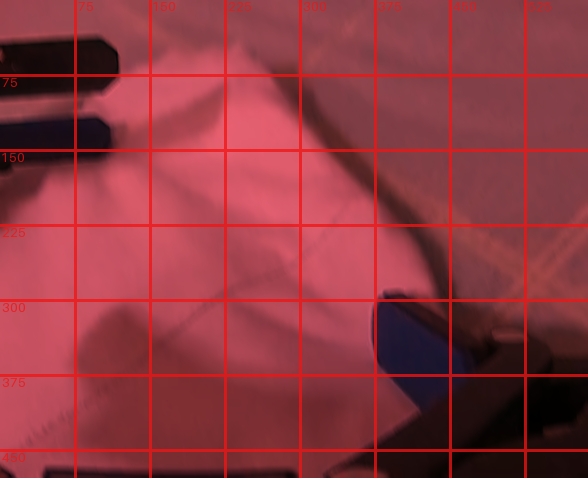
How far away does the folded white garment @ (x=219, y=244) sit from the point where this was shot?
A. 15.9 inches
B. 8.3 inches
B
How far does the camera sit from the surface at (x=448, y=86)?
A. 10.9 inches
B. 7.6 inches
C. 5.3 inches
A
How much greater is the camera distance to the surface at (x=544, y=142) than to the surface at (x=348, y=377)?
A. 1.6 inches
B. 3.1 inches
B
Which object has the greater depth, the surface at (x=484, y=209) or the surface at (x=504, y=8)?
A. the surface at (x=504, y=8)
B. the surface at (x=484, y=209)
A
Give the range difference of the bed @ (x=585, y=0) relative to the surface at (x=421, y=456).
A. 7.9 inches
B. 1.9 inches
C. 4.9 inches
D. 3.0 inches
A
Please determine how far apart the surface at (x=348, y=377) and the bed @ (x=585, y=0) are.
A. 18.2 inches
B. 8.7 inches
B
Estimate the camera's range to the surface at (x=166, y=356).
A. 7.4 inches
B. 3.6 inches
A
